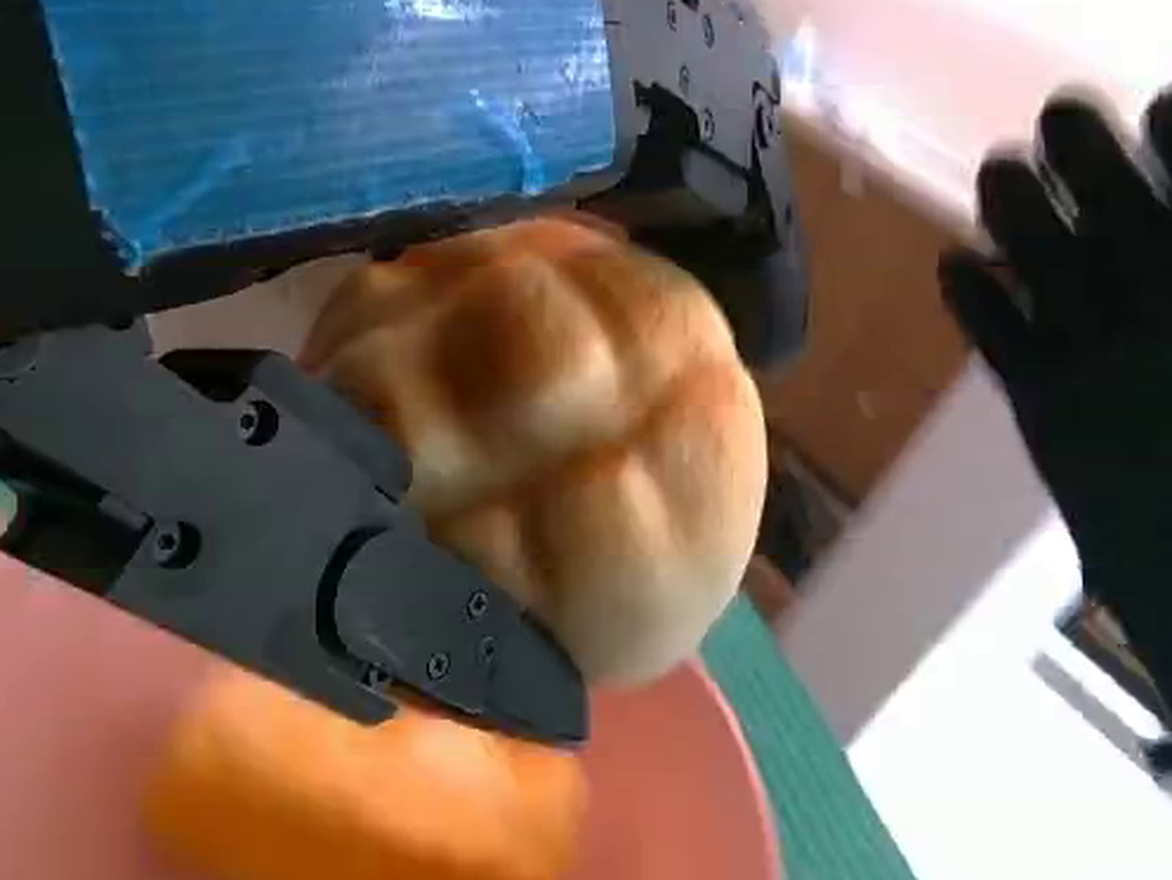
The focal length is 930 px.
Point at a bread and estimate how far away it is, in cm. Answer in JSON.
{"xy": [295, 803], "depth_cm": 21.5}
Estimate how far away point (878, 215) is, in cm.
170.0
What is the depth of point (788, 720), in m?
0.43
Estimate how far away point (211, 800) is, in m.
0.21
